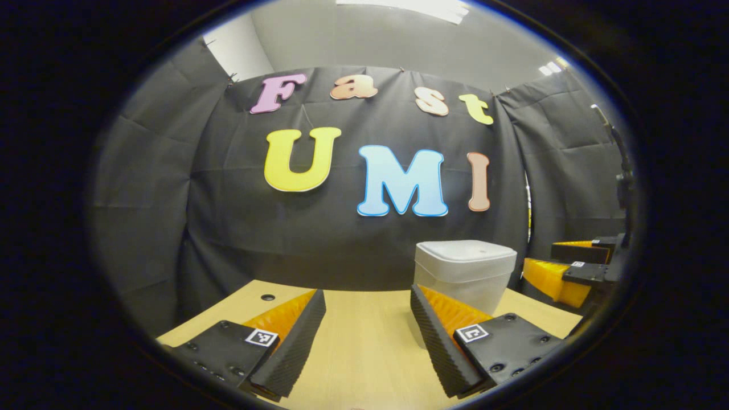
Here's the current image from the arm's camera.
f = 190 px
Estimate the distance between the camera and pixel 403,347. Report lengths in centimetres.
Answer:
Approx. 34.6 centimeters.
Depth to pixel 321,138, please. Report lengths in centimetres.
Answer:
Approx. 77.6 centimeters.
What is the depth value of pixel 332,297 in centimetres?
Answer:
Approx. 66.5 centimeters.
Given 40 centimeters, is pixel 436,142 nearer the camera than that? Answer yes or no.
Answer:
No.
how far away is pixel 304,162 from pixel 321,138
Report lengths in centimetres.
Answer:
Approx. 15.2 centimeters.
Give the depth of pixel 238,109 relative to the camera. Report lengths in centimetres.
Answer:
Approx. 76.6 centimeters.
Estimate how far pixel 403,347 lies from pixel 238,109 in the physical scene. Report lengths in centimetres.
Answer:
Approx. 149.3 centimeters.
Please tell me whether pixel 338,335 or pixel 304,162 is farther from the camera.
Answer:
Pixel 304,162.
